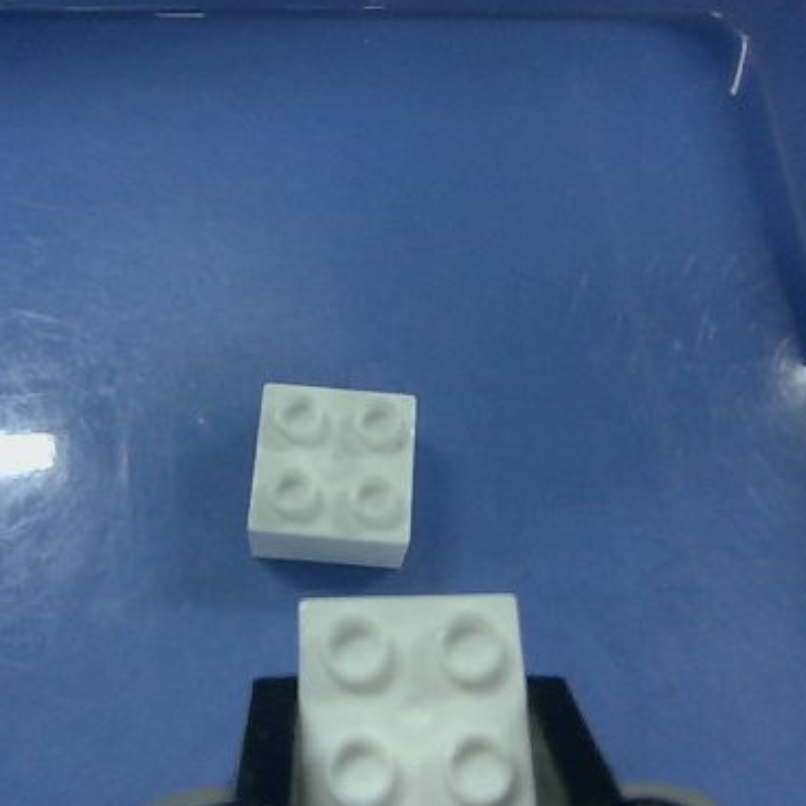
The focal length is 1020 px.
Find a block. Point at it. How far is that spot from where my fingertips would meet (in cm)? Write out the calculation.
Where the fingertips would meet: pixel (411, 748), depth: about 16.0 cm
Block: pixel (413, 725), depth: about 13.7 cm
Forward = object depth - fingertip depth = 13.7 - 16.0 = -2.3 cm
Right of the fingertips: about -0.1 cm
Down from the fingertips: about -1.2 cm
Straight-line distance = sqrt(forward^2 + right^2 + down^2) = sqrt((-2.3)^2 + (-0.1)^2 + (-1.2)^2) = 2.6 cm
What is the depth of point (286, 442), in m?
0.20
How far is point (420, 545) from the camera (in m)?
0.22
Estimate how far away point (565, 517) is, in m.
0.22
